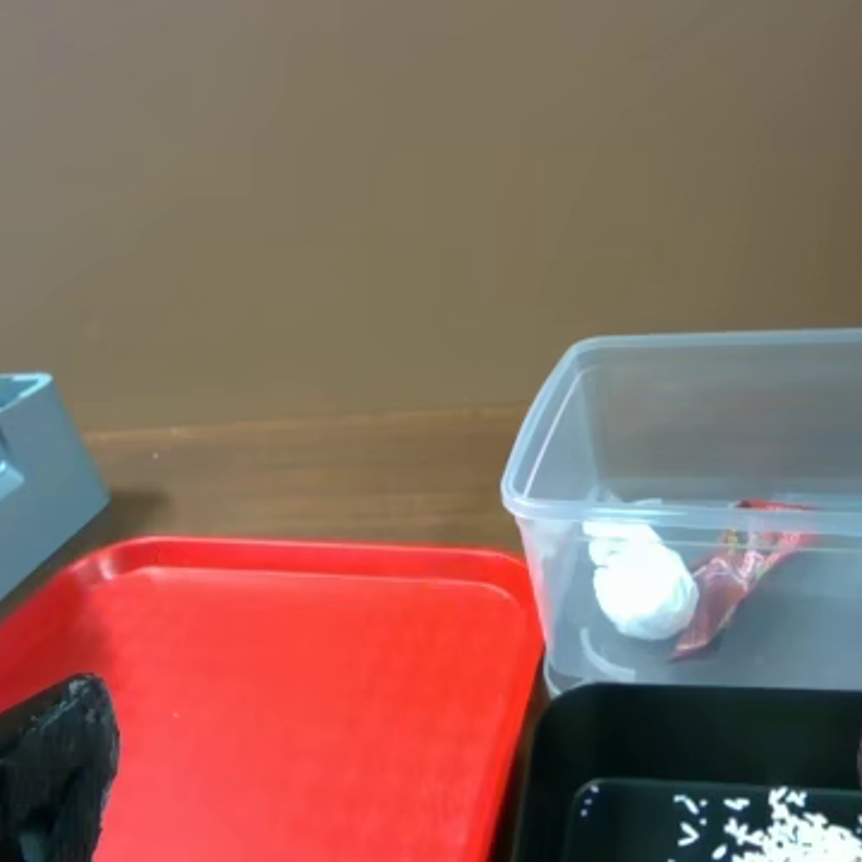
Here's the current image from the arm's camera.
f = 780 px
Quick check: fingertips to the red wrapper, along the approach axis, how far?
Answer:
16.5 centimetres
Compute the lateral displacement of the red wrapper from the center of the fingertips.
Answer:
Right by 8.6 centimetres
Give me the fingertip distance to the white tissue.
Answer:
21.4 centimetres
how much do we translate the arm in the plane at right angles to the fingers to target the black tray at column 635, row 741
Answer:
Right by 5.5 centimetres and down by 16.0 centimetres
